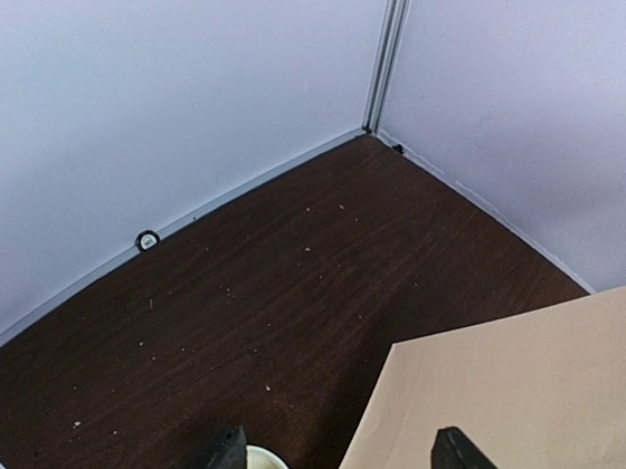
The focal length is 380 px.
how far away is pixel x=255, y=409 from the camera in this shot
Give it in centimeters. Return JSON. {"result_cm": 40.7}
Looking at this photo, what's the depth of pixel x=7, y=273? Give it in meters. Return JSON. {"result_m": 0.408}
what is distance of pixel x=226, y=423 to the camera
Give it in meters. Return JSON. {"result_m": 0.391}
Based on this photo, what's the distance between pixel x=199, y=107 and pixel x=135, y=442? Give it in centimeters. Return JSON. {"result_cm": 45.6}
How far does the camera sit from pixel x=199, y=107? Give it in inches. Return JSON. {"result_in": 20.3}
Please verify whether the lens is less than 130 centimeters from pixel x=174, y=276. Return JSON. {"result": true}
